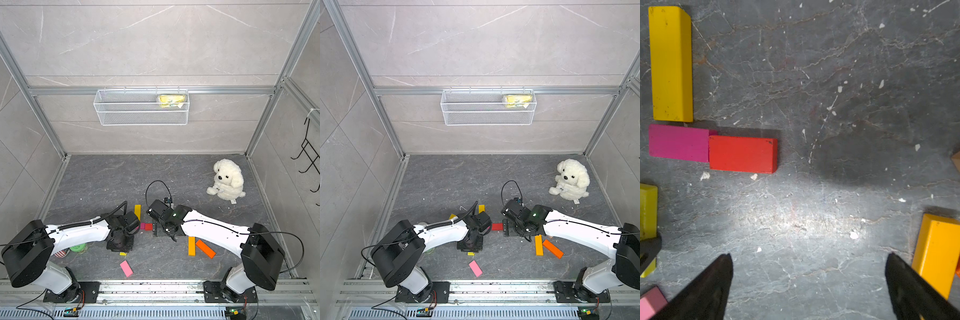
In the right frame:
(1) How much distance separates the camera from the amber bar at (936,254)? (in inches)
Solution: roughly 6.2 in
(2) Tell me the width of the magenta block at (678,143) in the real world. (in inches)
Solution: roughly 1.1 in
(3) the depth at the red block at (742,153)? (in inches)
Solution: roughly 6.3 in
